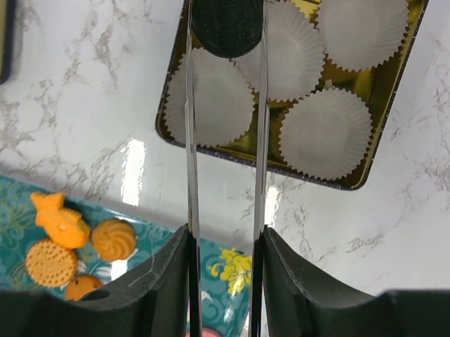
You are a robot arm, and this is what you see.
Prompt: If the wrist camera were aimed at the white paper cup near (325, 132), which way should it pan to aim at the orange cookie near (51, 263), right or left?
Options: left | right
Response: left

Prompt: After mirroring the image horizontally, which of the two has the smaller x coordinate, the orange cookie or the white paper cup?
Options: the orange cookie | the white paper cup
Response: the white paper cup

